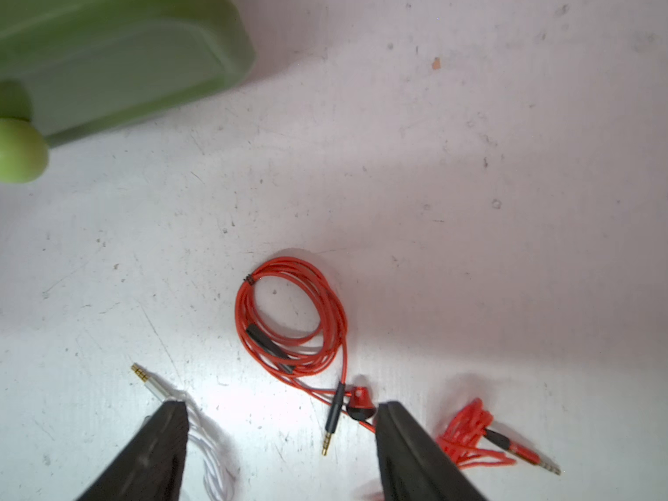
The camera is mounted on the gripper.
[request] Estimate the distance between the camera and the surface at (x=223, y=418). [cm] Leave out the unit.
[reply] 16.8
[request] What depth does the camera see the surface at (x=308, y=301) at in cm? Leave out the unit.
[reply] 17.0
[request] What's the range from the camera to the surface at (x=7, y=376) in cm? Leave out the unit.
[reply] 16.7
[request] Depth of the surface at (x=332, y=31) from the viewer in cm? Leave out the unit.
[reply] 17.3
